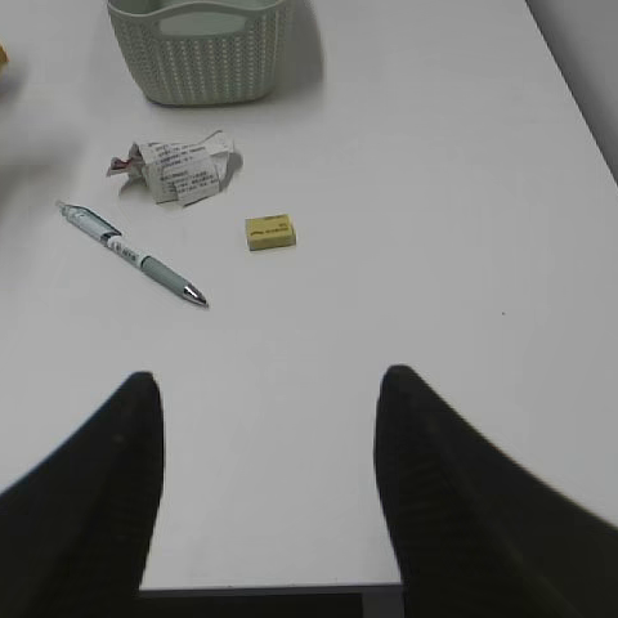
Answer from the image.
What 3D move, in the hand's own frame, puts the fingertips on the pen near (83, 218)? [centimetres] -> left: 12.9, down: 7.1, forward: 33.7
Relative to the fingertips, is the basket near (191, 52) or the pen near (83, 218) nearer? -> pen
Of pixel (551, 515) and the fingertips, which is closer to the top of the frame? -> the fingertips
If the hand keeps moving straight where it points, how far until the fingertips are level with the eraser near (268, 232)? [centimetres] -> 31.5
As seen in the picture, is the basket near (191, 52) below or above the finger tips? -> above
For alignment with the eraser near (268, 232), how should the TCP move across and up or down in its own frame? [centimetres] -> right: 0.4, down: 7.5
